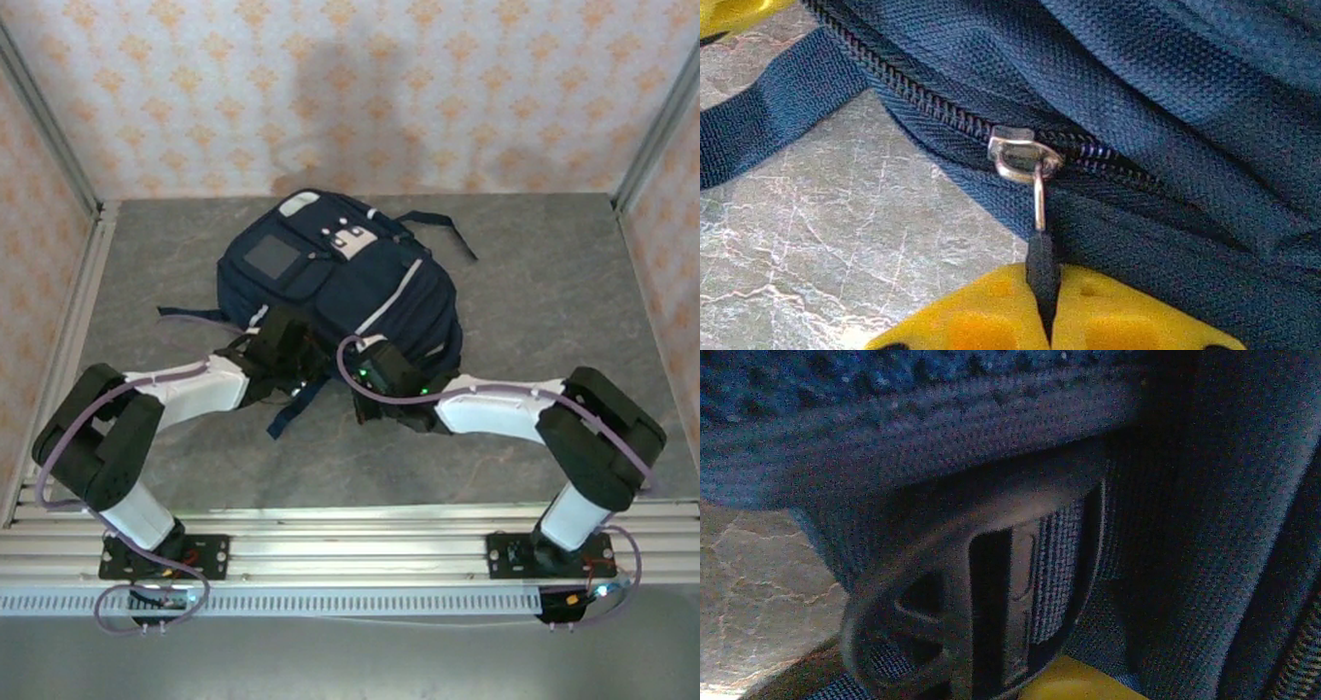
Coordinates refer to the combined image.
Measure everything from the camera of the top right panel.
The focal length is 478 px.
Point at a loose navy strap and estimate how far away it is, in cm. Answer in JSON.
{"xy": [747, 121], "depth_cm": 14.0}
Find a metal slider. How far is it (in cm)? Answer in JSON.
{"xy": [1022, 155], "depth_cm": 10.0}
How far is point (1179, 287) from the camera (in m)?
0.099
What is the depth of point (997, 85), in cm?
9.9
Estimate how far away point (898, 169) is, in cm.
13.7
